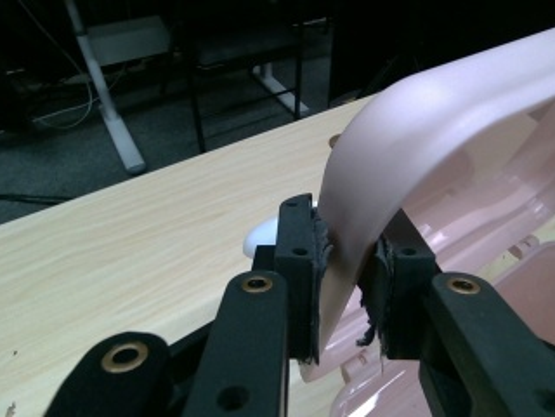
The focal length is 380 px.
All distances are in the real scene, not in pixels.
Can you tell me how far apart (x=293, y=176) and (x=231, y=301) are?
1.411 ft

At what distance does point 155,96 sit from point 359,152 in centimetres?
199.8

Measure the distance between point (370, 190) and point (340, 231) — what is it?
0.01 m

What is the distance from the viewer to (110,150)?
5.279 ft

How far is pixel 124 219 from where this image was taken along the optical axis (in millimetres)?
443

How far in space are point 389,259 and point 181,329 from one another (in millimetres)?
307

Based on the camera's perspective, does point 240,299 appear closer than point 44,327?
Yes

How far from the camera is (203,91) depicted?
1.94 meters

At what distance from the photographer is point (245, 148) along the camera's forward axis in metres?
0.54

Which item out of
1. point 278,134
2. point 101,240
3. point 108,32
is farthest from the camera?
point 108,32

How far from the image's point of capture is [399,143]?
3.06 inches

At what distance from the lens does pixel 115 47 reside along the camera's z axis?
1538 millimetres

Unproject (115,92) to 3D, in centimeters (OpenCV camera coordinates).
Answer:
(-79.8, -57.1, 191.8)

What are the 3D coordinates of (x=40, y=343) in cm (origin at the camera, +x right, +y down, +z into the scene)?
(-20.6, 11.7, 34.3)

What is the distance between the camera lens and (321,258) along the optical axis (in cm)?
8.4

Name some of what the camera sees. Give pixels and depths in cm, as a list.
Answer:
- lid [493, 112]: 7.6 cm

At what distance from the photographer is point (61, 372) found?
1.062ft

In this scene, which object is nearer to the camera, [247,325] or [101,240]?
[247,325]
